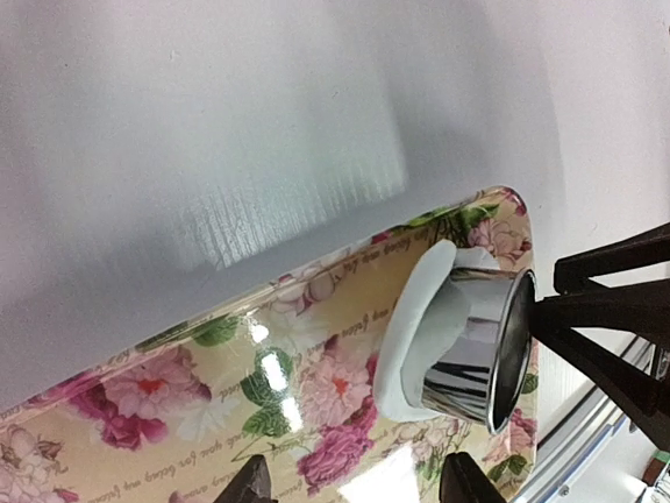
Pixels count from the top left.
The gap between the jaw tips and the floral board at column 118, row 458 is about 3.4 inches.
